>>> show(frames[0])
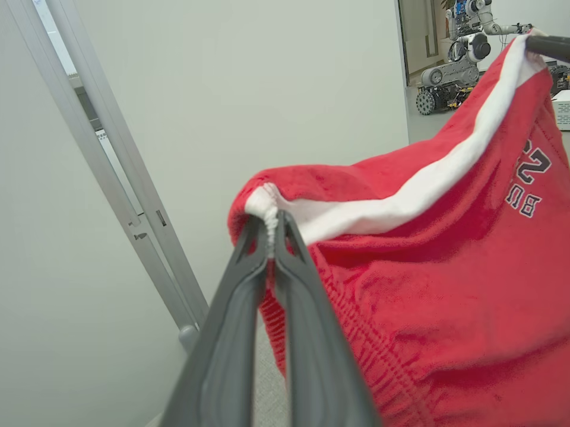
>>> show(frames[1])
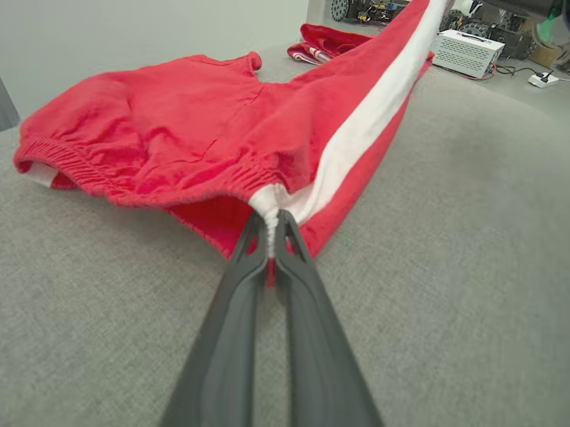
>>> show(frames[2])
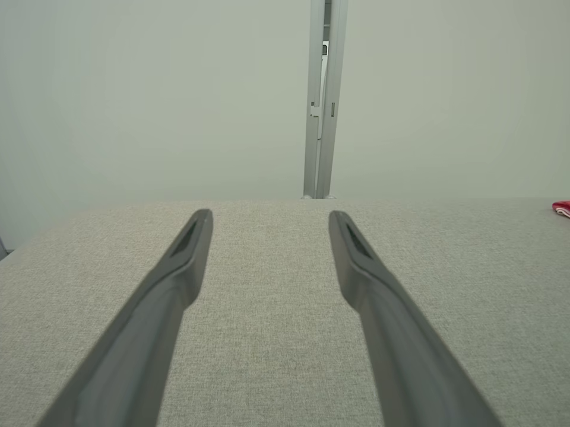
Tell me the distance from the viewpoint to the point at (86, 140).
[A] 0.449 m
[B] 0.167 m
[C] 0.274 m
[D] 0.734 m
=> D
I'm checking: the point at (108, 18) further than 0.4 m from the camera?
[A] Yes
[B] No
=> A
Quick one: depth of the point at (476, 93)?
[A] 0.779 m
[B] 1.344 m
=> A
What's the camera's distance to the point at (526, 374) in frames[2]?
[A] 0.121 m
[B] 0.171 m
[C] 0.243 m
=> C
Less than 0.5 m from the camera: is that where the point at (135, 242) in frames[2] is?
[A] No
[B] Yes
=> B
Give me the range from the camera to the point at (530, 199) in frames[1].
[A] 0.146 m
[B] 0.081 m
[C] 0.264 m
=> C
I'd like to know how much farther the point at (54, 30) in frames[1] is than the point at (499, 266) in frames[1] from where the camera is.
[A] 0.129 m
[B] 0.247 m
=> B
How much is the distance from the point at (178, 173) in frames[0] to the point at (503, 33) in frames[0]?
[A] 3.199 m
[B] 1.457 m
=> A
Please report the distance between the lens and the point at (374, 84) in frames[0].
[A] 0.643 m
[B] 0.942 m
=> B
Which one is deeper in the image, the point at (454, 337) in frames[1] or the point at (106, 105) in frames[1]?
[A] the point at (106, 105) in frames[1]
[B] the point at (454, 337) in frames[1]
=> A
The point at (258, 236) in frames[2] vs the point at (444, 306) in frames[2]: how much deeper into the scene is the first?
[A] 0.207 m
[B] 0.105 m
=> B
